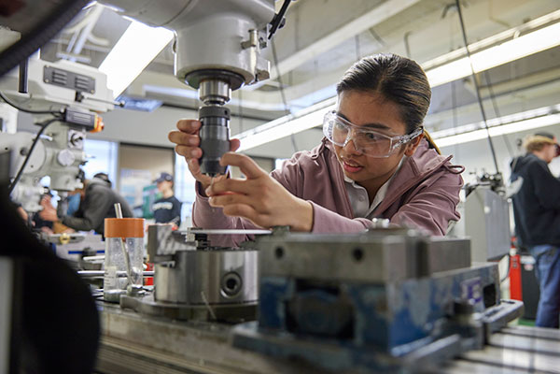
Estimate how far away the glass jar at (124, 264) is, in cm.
92.5
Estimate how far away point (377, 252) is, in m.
0.445
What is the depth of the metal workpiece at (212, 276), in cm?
63.6
